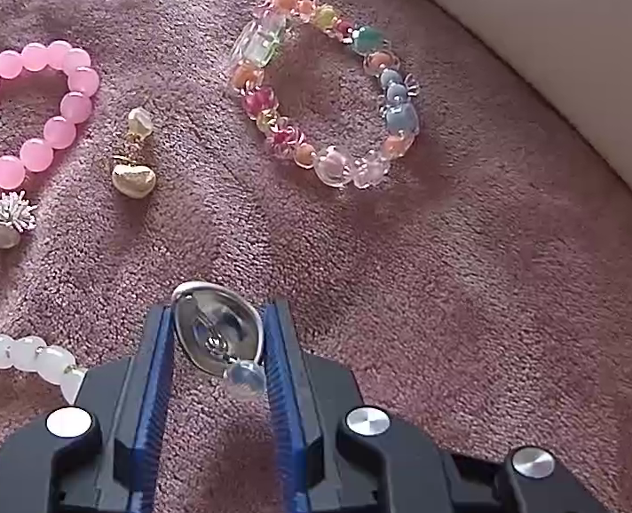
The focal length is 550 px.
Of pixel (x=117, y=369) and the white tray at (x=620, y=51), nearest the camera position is pixel (x=117, y=369).
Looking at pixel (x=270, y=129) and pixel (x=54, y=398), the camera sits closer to pixel (x=54, y=398).
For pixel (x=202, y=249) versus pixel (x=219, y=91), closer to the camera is pixel (x=202, y=249).
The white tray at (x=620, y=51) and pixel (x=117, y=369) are 14.3 cm apart.
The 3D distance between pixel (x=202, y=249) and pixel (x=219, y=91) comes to 6.3 cm.
